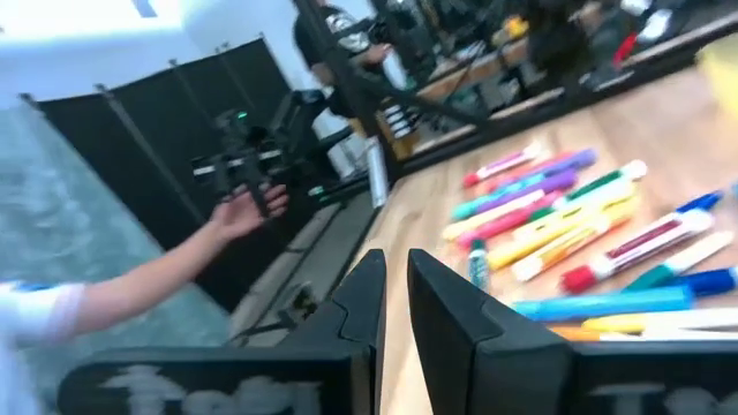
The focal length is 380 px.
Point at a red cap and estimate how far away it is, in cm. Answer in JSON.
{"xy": [578, 278], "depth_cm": 30.1}
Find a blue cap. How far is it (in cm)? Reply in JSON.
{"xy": [703, 203], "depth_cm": 31.0}
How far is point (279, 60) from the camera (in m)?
3.385
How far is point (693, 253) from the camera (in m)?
0.277
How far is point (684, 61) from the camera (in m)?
0.568
